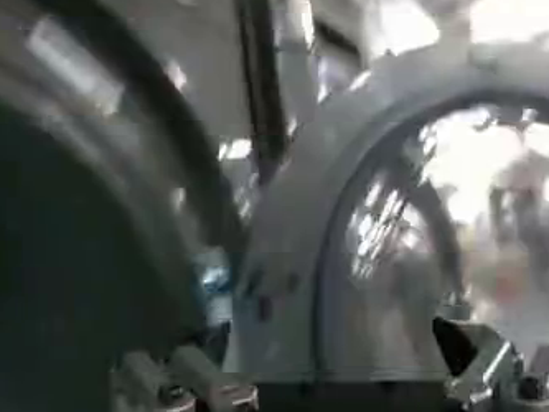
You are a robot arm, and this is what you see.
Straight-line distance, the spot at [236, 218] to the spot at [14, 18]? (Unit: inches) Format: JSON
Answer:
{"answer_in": 9.0}
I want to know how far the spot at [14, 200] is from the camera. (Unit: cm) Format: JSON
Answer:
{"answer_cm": 37.7}
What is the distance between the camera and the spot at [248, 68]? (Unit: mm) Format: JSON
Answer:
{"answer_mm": 617}
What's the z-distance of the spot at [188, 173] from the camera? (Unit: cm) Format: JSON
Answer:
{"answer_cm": 45.9}
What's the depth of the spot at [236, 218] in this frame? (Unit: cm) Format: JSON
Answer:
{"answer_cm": 48.9}
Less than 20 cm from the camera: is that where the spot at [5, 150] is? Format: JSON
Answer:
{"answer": false}
